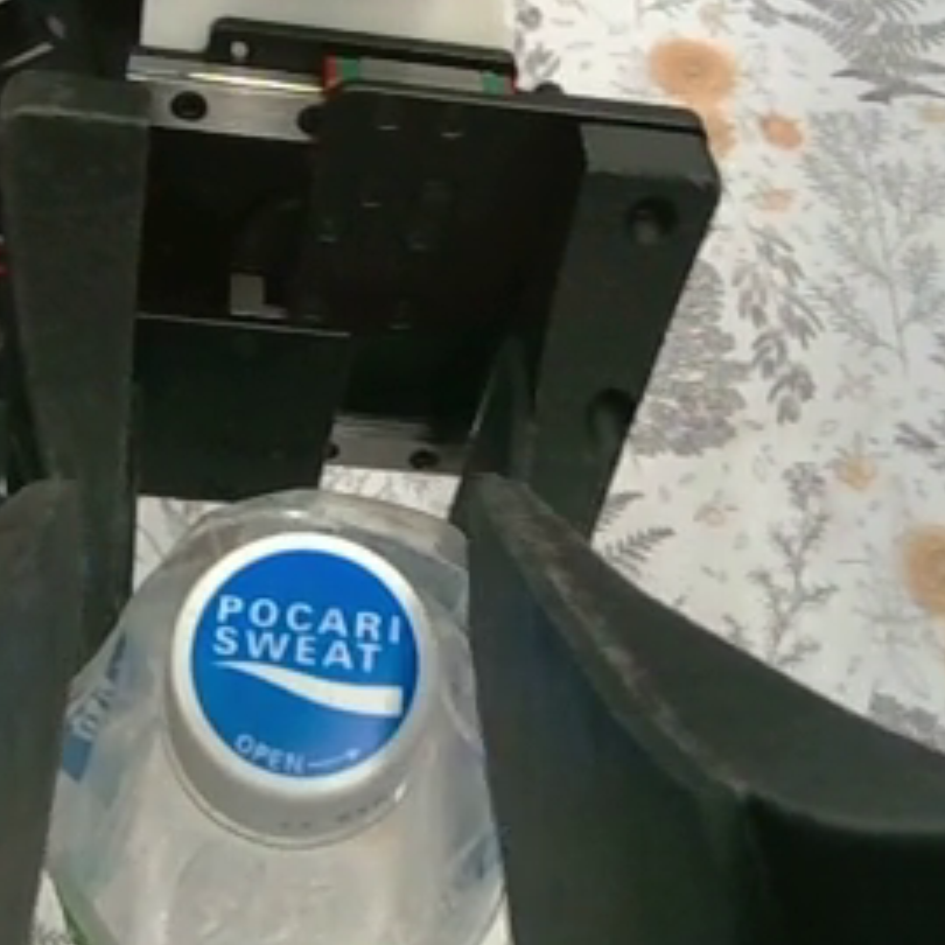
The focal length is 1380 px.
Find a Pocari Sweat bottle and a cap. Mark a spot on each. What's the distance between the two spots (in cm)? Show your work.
Pocari Sweat bottle: at (274, 841), depth ≈ 14.8 cm
Cap: at (299, 701), depth ≈ 14.3 cm
Gap in the image plane ≈ 1.7 cm
Depth gap = 14.8 - 14.3 = 0.5 cm
Straight-line distance = √(gap in the image plane² + depth gap²) = √(1.7² + 0.5²) = 1.8 cm
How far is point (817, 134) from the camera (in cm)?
67.7
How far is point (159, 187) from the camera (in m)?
0.231
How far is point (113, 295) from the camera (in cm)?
20.8
